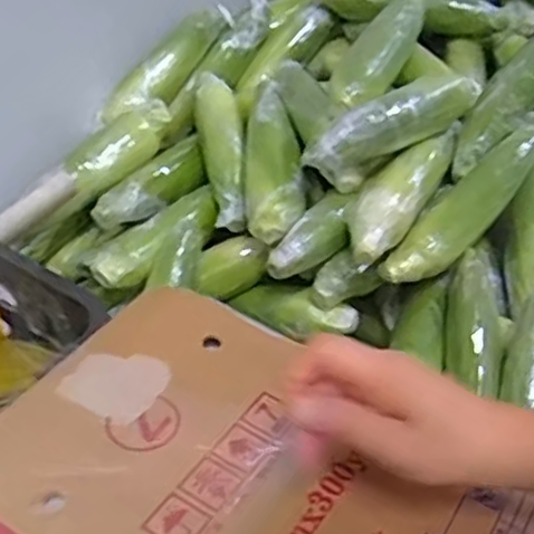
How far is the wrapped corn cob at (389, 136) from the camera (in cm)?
82.4
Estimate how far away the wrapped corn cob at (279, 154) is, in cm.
85.0
